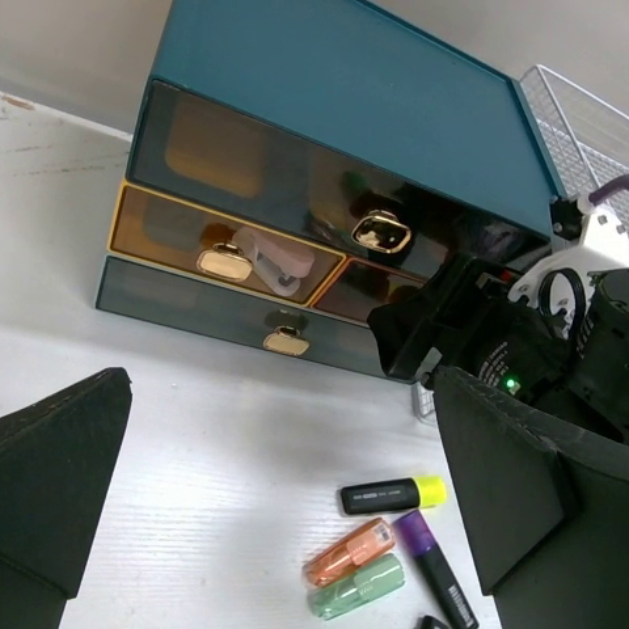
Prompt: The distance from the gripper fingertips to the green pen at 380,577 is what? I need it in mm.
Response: About 327 millimeters.

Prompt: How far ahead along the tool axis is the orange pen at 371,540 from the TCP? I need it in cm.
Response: Close to 4.3 centimeters.

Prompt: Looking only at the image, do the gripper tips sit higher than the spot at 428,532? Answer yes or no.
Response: Yes.

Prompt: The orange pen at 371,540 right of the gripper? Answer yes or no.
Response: yes

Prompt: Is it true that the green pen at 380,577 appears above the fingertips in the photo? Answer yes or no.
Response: No.

